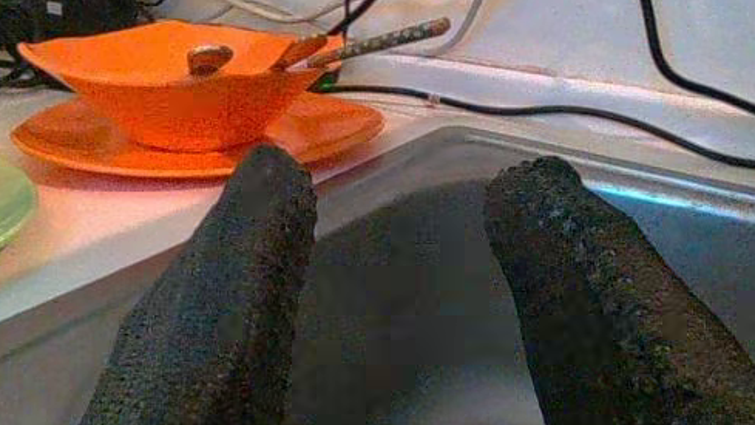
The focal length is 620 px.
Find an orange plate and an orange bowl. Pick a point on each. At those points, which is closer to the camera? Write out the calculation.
Orange plate: at (68, 135), depth ≈ 38.7 cm
Orange bowl: at (144, 88), depth ≈ 31.8 cm
Depths: 31.8 < 38.7
Answer: orange bowl
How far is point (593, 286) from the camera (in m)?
0.07
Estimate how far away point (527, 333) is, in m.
0.09
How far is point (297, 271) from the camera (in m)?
0.08
